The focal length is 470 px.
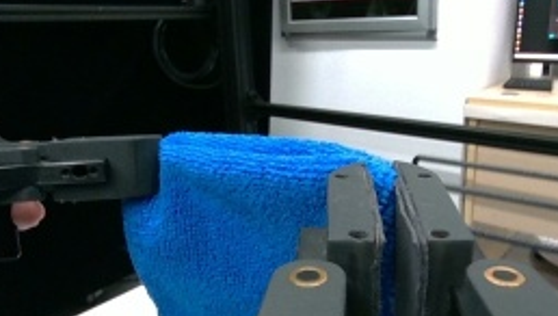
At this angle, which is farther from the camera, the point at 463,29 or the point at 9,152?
the point at 463,29

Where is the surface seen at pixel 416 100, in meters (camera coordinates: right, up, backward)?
(0.460, 0.191, -1.529)

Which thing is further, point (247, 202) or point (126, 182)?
point (126, 182)

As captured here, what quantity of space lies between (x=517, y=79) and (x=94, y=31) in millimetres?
1372

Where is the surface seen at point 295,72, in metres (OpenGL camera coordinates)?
(0.071, 0.339, -1.887)

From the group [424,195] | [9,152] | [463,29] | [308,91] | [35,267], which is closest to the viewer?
[424,195]

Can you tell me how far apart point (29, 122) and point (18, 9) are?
308mm

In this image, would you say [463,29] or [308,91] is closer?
[463,29]

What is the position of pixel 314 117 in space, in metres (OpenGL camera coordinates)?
(0.117, 0.125, -1.484)

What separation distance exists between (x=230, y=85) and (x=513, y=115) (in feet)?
3.05

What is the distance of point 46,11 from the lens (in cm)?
130.9

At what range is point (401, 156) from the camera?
1.64 metres

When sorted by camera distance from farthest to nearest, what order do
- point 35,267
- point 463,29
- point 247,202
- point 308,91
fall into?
1. point 308,91
2. point 35,267
3. point 463,29
4. point 247,202

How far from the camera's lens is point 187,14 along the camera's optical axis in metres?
1.58

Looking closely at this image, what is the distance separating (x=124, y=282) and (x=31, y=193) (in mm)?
1792

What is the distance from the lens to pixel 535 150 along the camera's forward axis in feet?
3.37

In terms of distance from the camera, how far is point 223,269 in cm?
17.7

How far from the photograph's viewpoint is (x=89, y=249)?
5.539 ft

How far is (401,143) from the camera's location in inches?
63.94

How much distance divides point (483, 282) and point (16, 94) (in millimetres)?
1509

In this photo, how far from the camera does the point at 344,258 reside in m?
0.07

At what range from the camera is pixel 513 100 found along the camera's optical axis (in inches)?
52.08

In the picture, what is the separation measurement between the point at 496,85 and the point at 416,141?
35.9 centimetres
